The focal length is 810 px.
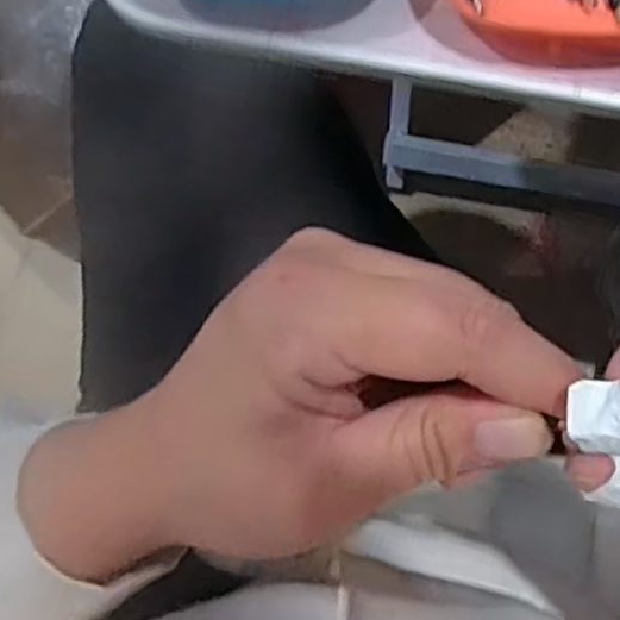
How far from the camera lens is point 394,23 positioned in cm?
36.3

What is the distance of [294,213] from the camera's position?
678 mm

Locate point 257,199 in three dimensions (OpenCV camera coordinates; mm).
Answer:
(-39, -92, 661)

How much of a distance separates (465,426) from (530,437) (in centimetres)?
1.5

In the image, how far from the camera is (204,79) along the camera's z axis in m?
0.598

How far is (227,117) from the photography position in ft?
2.036

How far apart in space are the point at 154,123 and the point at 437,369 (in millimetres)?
469

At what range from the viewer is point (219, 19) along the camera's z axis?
0.379 m

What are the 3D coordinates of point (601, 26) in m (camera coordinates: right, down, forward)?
(0.134, -0.131, 0.344)

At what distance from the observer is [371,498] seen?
19.2 centimetres

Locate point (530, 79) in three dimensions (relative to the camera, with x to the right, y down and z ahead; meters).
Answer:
(0.102, -0.107, 0.353)

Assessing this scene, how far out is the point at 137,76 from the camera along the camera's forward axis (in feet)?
1.878

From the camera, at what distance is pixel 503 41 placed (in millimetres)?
353

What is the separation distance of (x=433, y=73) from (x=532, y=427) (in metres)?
0.228

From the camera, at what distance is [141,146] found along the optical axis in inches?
23.70
